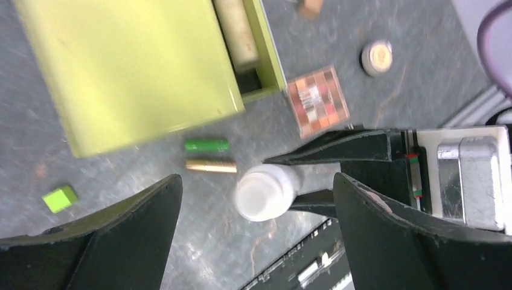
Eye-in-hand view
Question: If you number the objects in this photo along a horizontal line so that the white bottle at (269, 184) gets a smaller number than the box lid, do you start counting from the left or right?
A) right
B) left
Answer: A)

Question: Is the gripper's right side, from the camera's view, the side facing the small green cube at (61, 197)?
A) no
B) yes
Answer: A)

Question: If a robot used the small green cube at (61, 197)'s position as its estimate of where the white bottle at (269, 184) is, which way would that estimate be off in the image, left or right?
A) right
B) left
Answer: B)

Question: Is the box lid closest to the right or left edge of the photo?
A) left
B) right
Answer: A)

Question: A scanner reads this picture one horizontal line at a time, beginning with the bottom line. Which of the white bottle at (269, 184) or the box lid does it reach first?
A) the white bottle
B) the box lid
Answer: A)

